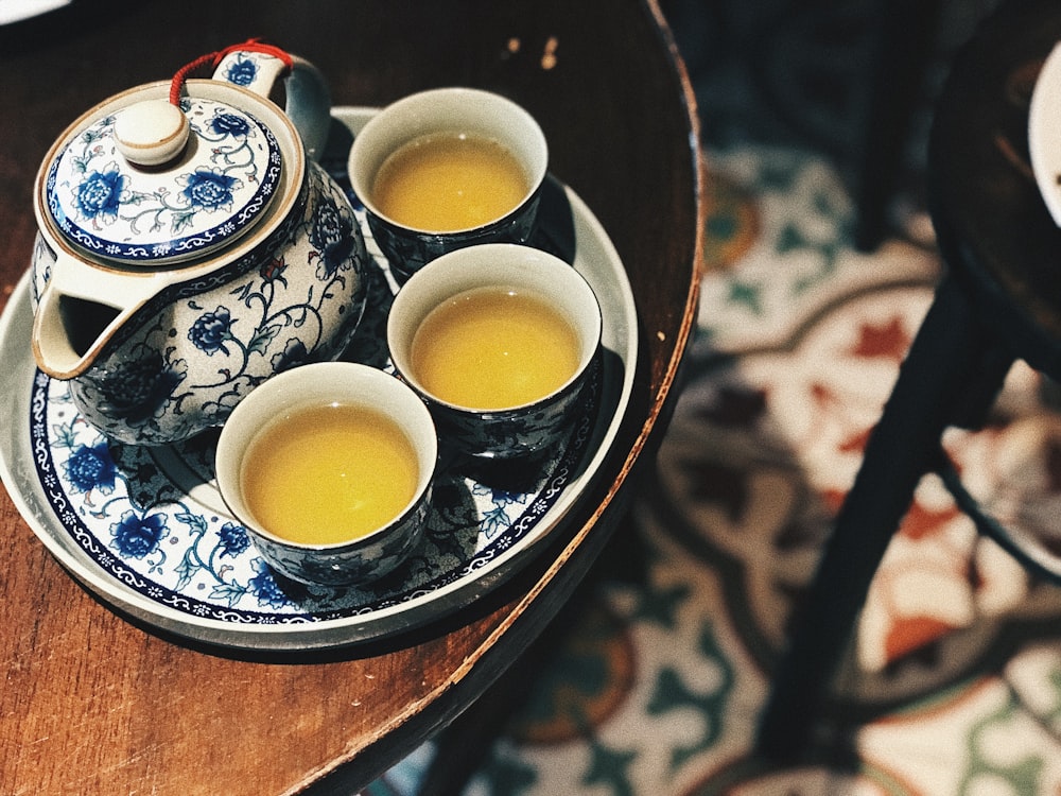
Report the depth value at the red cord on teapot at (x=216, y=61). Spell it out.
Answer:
fifty-three centimetres
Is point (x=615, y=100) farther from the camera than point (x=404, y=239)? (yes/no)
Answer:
yes
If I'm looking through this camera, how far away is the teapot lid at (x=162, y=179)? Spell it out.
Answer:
forty-seven centimetres
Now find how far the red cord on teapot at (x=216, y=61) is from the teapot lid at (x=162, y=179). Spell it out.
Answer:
eight centimetres
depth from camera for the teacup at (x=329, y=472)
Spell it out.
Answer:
fifty centimetres
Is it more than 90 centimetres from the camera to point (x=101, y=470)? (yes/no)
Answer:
no
